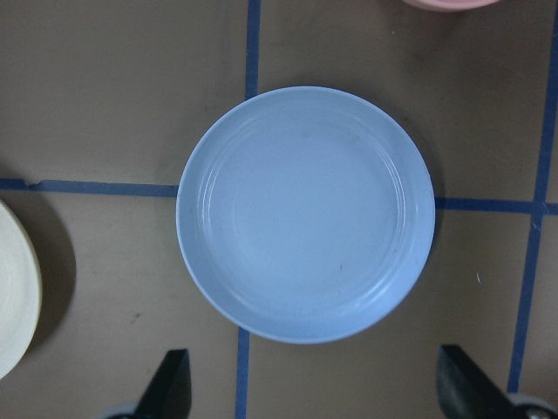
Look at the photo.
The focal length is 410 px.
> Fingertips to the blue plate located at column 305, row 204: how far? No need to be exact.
About 7in
